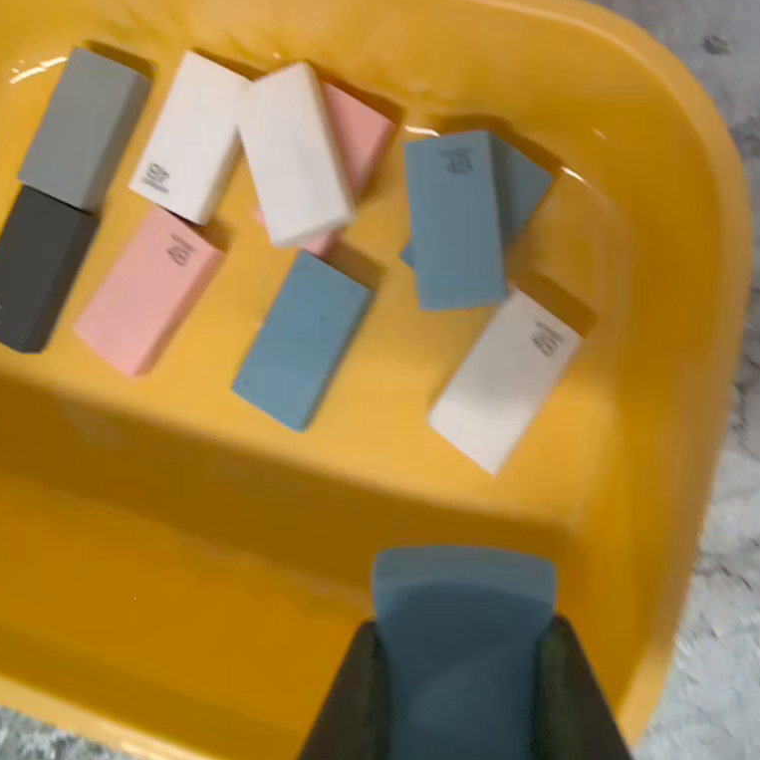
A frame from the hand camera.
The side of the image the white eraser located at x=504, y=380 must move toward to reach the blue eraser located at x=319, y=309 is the left.
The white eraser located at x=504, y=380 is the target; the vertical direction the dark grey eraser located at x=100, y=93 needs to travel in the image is down.
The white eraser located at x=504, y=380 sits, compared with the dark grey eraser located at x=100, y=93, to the right in the photo.
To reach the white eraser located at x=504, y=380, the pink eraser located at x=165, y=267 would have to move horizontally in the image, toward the right.
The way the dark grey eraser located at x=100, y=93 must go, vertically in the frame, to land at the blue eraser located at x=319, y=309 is down.
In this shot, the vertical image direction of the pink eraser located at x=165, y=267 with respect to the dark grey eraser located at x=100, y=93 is down.
